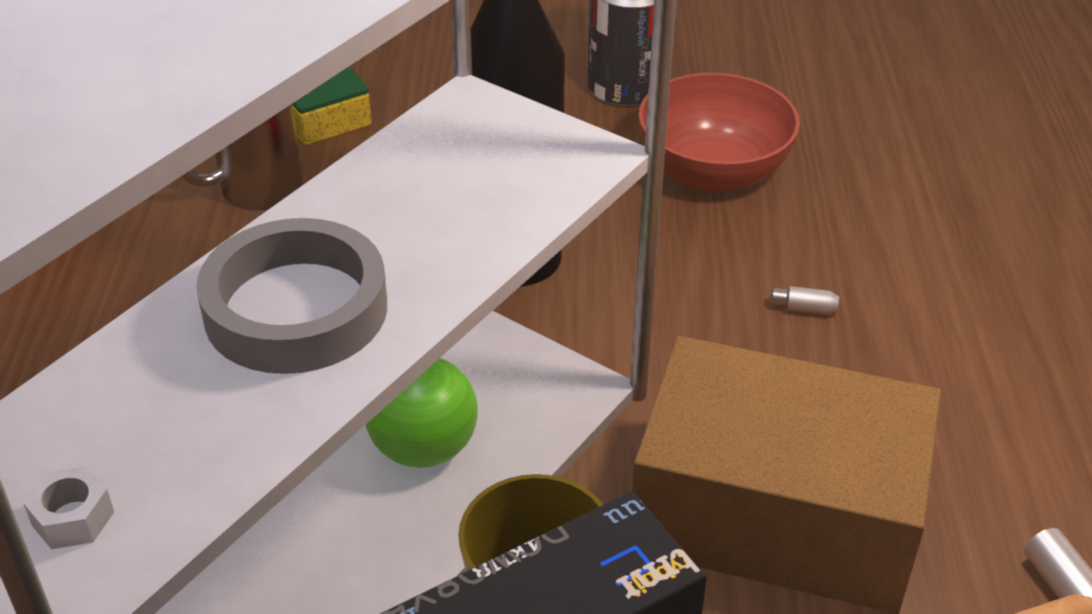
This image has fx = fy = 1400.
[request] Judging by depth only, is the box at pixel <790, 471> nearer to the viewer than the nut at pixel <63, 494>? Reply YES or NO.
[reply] NO.
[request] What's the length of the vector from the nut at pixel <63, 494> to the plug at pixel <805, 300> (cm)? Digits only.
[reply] 59.7
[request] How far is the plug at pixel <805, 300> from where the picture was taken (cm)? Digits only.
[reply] 106.0
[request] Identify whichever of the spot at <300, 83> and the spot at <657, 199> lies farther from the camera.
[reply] spot at <657, 199>
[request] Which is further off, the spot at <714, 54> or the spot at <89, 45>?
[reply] spot at <714, 54>
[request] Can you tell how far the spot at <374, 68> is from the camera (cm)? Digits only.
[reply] 132.5
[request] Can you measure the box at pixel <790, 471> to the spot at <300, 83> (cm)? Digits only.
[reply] 41.9
